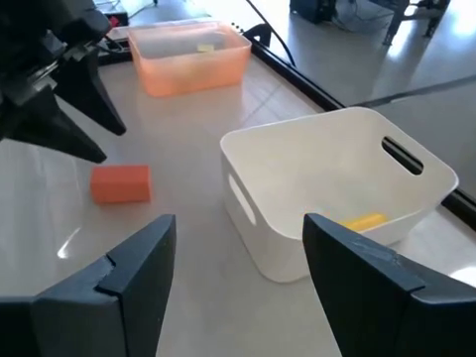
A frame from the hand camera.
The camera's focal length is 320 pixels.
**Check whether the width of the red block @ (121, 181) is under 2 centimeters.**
no

